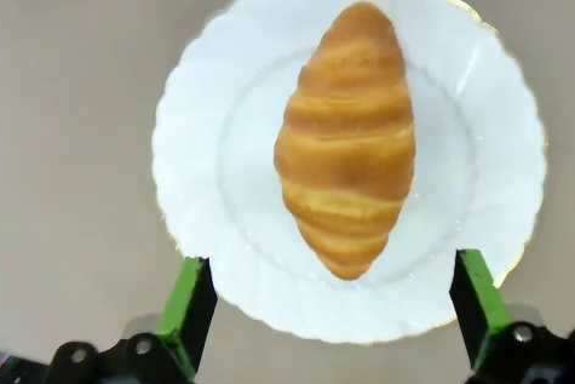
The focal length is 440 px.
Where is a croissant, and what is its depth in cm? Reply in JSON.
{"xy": [344, 150], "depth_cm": 19.3}
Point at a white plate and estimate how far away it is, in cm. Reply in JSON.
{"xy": [476, 193], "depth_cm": 22.8}
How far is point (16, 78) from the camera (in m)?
0.262
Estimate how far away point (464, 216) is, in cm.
23.4
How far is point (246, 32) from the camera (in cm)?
21.7
